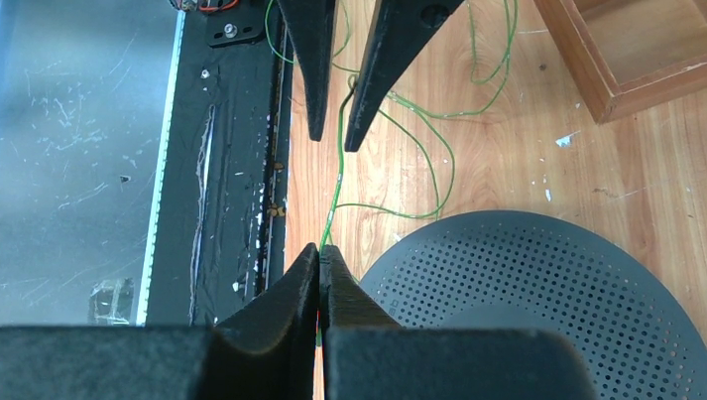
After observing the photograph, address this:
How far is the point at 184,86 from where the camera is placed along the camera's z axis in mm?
446

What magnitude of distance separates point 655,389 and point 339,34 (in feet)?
1.153

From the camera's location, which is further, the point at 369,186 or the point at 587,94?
the point at 369,186

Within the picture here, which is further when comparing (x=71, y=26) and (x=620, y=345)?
(x=71, y=26)

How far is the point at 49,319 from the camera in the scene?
441 millimetres

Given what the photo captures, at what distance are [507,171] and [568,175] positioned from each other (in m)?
0.042

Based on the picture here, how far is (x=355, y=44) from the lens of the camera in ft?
1.286

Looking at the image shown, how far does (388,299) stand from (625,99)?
0.648 feet

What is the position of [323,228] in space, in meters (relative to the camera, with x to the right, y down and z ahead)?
(-0.025, 0.024, 0.361)

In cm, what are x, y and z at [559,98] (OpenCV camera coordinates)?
(15.4, -7.6, 32.3)

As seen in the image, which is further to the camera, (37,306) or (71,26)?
(71,26)

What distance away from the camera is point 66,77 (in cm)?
51.7

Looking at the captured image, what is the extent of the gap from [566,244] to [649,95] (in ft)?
0.405

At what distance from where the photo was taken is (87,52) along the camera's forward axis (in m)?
0.514

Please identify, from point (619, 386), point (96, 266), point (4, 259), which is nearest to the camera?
point (619, 386)

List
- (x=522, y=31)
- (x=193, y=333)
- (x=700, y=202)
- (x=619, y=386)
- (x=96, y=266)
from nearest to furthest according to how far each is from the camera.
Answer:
1. (x=193, y=333)
2. (x=619, y=386)
3. (x=700, y=202)
4. (x=522, y=31)
5. (x=96, y=266)

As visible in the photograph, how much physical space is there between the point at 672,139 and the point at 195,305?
0.397 meters

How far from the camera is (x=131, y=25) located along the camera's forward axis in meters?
0.498

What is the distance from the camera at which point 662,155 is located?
0.961ft

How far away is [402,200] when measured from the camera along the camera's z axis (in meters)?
0.346

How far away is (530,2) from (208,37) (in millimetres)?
314

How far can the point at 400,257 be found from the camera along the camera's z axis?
0.885ft

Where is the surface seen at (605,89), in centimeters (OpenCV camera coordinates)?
(16.0, -7.0, 27.4)
